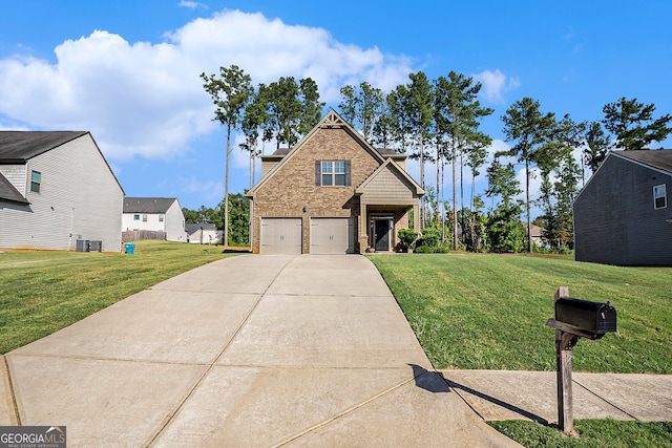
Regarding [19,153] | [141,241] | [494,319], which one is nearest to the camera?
[494,319]

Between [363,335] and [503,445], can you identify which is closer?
[503,445]

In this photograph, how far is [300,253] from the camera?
20.0 m

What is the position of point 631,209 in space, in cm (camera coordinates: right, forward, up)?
(1917, 2252, 95)

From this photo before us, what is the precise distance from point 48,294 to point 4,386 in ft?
15.5

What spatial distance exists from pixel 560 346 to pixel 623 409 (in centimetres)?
129

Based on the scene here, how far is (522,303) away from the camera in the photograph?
309 inches

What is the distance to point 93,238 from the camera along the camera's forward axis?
2797 cm

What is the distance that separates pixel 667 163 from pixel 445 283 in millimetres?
21782

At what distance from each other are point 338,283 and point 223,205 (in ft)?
180

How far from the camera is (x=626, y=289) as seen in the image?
31.7 feet

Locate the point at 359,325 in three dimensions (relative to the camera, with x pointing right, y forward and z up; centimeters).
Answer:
(44, 652, -191)

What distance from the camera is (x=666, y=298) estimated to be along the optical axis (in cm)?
885

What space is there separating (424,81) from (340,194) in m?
26.6

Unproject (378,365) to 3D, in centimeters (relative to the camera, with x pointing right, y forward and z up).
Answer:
(61, 498, -203)

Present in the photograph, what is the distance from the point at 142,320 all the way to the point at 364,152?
1653 centimetres

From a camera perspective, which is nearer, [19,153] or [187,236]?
[19,153]

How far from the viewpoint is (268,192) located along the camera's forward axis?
66.4 feet

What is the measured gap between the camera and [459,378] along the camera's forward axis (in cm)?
466

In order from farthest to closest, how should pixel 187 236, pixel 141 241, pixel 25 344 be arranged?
pixel 187 236 > pixel 141 241 > pixel 25 344

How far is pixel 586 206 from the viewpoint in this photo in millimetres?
27438

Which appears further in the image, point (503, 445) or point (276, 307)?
point (276, 307)

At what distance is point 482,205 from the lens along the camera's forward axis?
3938cm
